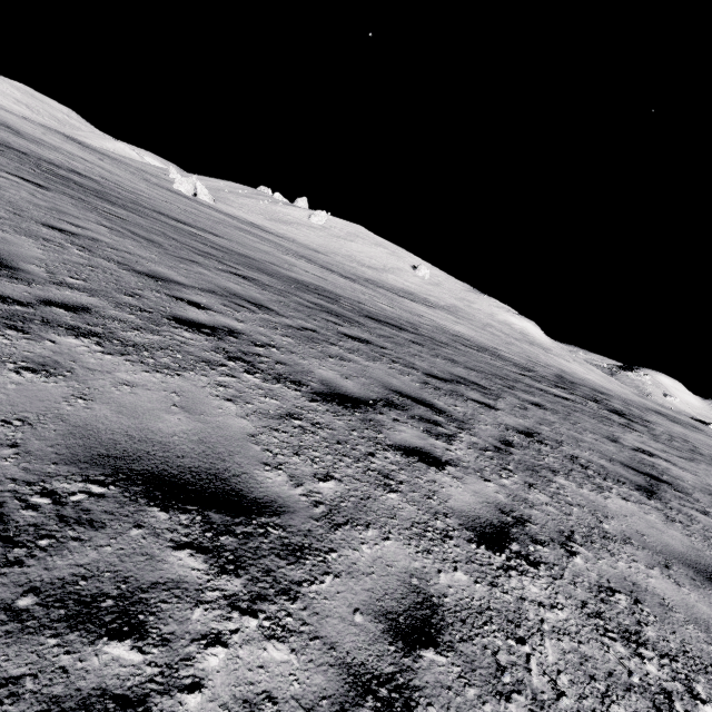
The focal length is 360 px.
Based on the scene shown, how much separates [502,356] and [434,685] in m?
23.2

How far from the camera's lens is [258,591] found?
5.34 feet

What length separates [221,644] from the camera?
4.49 ft

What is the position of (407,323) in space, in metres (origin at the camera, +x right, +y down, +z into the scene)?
(2.54, -1.61, 17.50)

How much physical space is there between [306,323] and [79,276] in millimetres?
3971

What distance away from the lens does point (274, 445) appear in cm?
280

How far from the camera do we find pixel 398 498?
2.82 metres

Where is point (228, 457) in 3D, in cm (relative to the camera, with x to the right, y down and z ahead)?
(-87, 69, 243)

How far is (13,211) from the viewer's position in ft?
20.4

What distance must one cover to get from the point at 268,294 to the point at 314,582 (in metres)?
8.02

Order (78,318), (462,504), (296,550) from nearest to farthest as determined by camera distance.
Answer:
1. (296,550)
2. (462,504)
3. (78,318)

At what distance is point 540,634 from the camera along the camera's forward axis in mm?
2096

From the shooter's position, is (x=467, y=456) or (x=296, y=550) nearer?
(x=296, y=550)

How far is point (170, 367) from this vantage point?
3.29 metres

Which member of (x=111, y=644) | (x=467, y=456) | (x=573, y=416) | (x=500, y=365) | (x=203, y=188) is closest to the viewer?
(x=111, y=644)

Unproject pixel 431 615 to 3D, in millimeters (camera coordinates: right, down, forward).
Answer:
(401, 1386, 1899)

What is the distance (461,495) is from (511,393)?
25.4 ft

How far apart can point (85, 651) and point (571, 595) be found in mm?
2913

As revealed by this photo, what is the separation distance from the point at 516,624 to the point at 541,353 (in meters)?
55.4

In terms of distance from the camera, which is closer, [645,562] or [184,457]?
[184,457]

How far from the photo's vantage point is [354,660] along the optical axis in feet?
4.98

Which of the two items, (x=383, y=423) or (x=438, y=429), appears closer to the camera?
(x=383, y=423)

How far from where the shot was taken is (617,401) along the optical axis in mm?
30094
